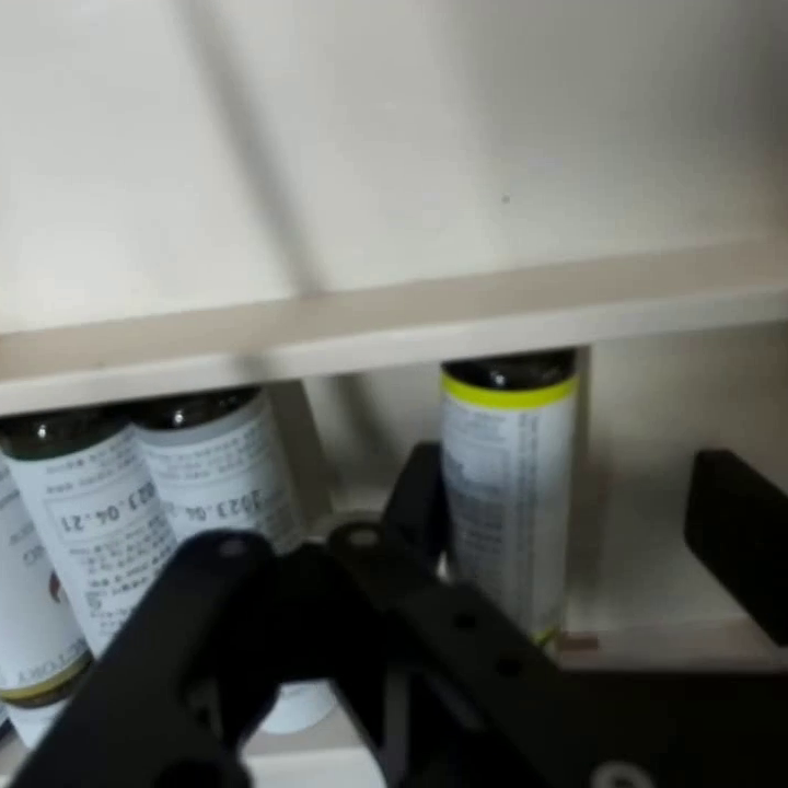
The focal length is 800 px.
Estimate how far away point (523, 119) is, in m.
0.134
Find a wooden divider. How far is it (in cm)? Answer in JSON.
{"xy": [423, 311], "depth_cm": 12.6}
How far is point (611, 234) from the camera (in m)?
0.143
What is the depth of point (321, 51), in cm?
12.8
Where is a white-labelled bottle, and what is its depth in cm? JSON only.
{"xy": [509, 482], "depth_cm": 13.2}
